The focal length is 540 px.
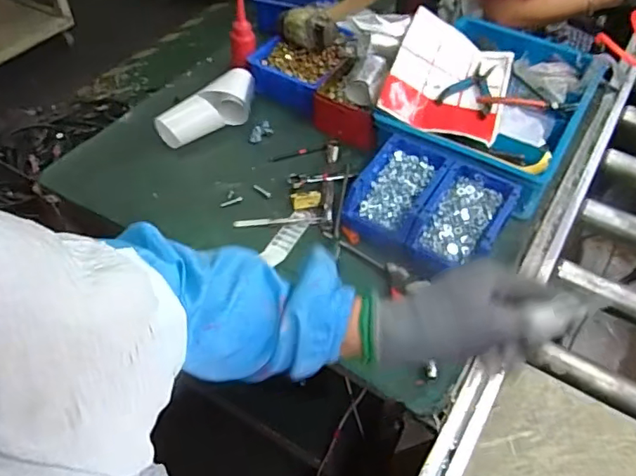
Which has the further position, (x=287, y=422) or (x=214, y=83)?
(x=287, y=422)

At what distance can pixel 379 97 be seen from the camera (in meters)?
0.856

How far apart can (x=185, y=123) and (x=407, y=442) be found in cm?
60.1

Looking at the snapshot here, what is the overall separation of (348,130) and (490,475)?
562mm

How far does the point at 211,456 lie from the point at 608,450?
728 mm

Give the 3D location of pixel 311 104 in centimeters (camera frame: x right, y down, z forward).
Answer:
(-1.1, -23.3, 93.4)

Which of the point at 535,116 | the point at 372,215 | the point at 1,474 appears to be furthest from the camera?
the point at 535,116

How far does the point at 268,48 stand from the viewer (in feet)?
3.263

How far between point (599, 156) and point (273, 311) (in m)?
0.826

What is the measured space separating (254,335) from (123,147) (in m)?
0.626

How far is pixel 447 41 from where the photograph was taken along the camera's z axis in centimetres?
97.4

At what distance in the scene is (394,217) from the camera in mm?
787

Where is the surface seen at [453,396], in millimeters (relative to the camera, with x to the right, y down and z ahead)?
(164, 191, 648)

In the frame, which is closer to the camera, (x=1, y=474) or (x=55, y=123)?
(x=1, y=474)

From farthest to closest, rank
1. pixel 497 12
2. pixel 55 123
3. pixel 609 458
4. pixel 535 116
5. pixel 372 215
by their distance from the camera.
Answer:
1. pixel 55 123
2. pixel 497 12
3. pixel 535 116
4. pixel 372 215
5. pixel 609 458

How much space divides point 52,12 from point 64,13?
0.051m

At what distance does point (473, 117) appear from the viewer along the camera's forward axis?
35.05 inches

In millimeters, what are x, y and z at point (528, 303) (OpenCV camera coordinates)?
(152, 47, 388)

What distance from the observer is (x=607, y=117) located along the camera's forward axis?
1.038 metres

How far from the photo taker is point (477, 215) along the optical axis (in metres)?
0.765

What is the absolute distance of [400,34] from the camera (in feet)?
3.151

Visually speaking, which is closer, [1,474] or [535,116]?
[1,474]

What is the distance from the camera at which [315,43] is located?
98.4cm
